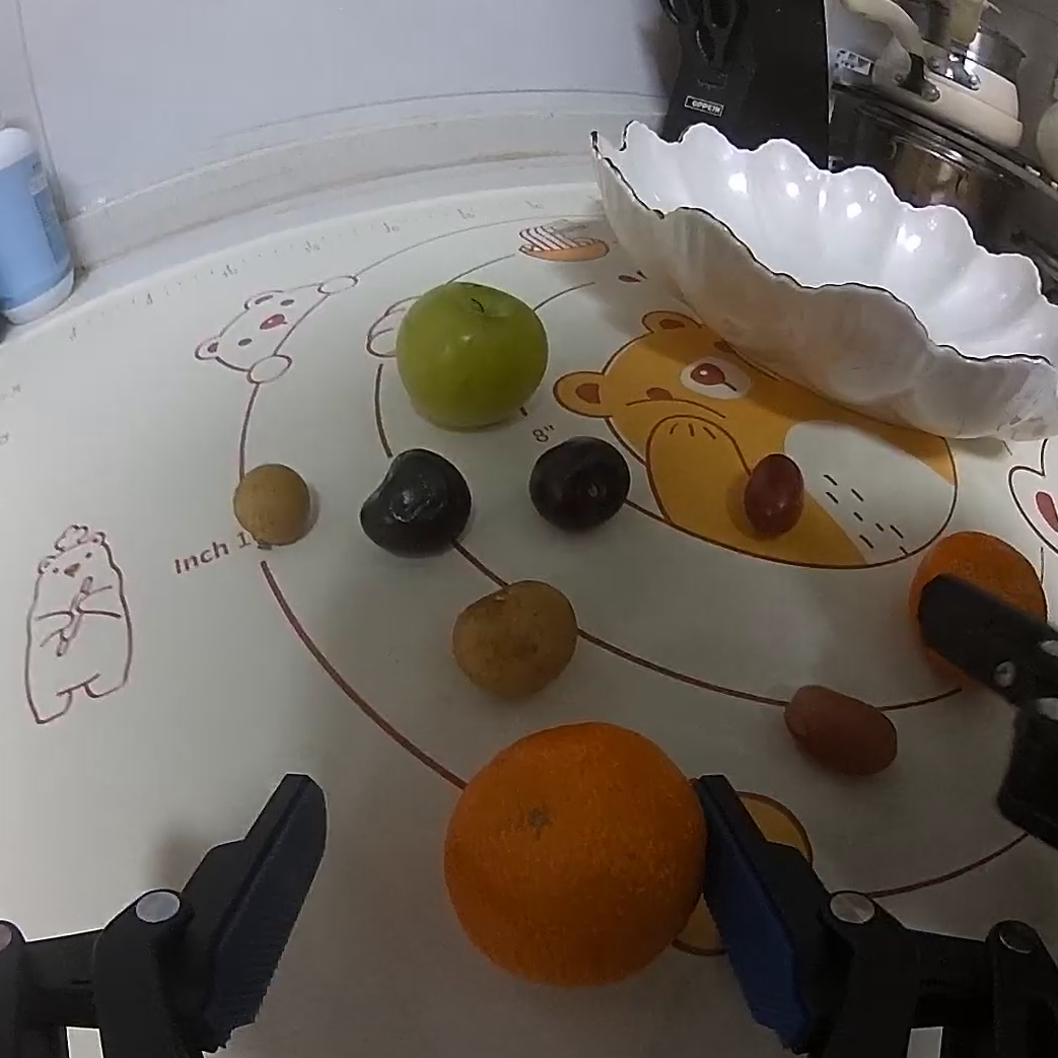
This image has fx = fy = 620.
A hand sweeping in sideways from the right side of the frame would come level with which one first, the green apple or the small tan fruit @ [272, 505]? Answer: the green apple
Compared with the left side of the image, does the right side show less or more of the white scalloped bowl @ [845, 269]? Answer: more
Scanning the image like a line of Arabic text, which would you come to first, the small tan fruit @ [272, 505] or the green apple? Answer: the green apple
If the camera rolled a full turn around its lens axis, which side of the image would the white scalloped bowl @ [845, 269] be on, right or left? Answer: right
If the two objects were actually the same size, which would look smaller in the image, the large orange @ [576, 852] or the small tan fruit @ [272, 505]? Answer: the small tan fruit
